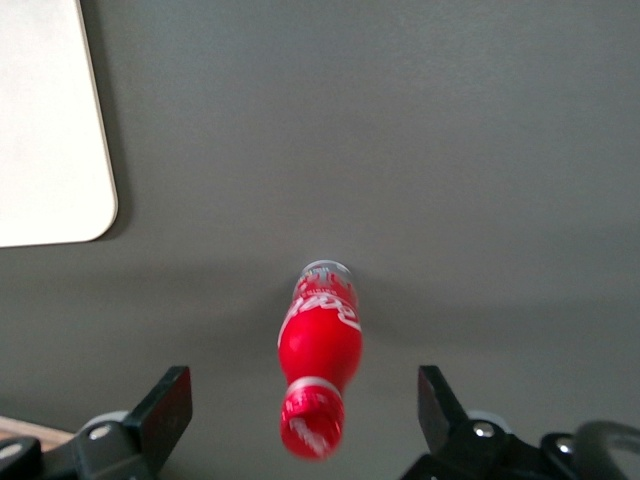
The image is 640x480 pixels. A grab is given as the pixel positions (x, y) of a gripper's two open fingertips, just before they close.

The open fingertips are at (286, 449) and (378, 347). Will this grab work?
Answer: Yes

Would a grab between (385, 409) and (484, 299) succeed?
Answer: No

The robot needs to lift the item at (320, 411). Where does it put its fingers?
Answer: [[261, 374], [368, 377]]

